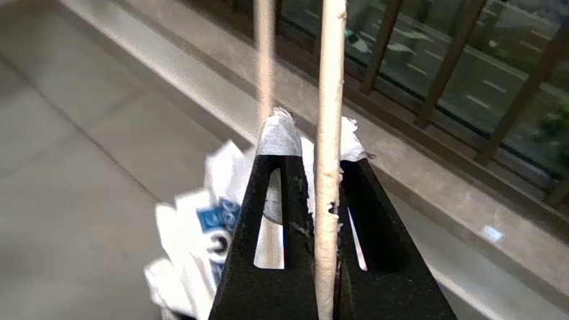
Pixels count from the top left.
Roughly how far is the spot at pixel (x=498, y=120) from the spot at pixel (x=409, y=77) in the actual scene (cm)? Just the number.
17.2
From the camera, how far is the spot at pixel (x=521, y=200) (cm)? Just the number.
81.9
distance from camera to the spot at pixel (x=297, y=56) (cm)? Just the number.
100.0
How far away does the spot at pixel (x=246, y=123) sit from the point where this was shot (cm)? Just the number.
113.9
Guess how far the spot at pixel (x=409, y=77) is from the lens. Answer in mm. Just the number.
885
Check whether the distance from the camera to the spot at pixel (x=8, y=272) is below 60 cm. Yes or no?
no
